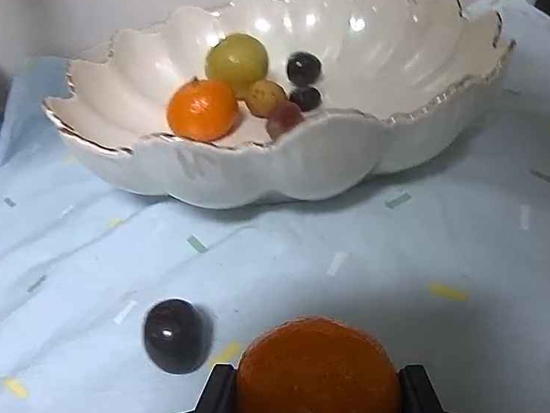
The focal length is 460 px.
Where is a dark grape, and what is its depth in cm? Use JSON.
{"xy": [174, 335], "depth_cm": 16.0}
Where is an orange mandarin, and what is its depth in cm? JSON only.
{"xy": [318, 397], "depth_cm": 10.2}
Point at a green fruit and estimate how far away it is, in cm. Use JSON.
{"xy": [236, 59], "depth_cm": 29.2}
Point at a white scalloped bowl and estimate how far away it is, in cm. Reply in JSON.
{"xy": [397, 142], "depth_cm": 18.4}
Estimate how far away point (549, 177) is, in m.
0.230
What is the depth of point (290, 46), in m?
0.350
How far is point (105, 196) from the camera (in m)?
0.258
